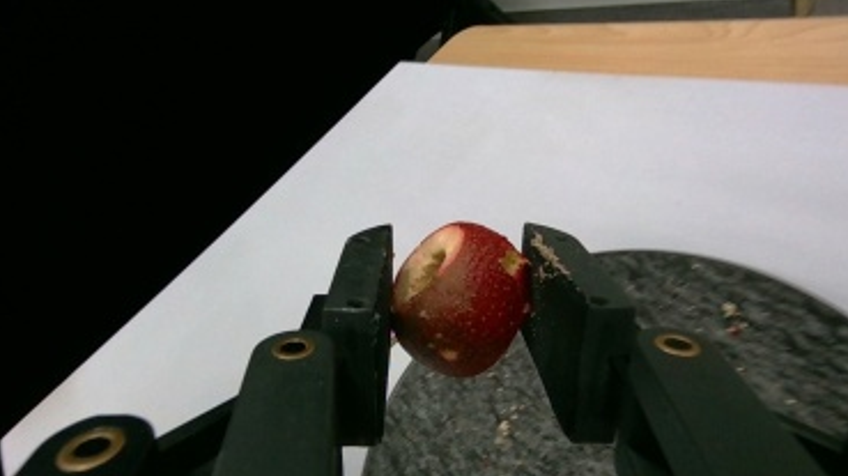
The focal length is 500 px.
what is distance of the round black textured plate to the camera
I need it in millimeters.
Approximately 218 mm
To pick up the fruit at (460, 293), how wide is it across, in millimeters?
Approximately 26 mm
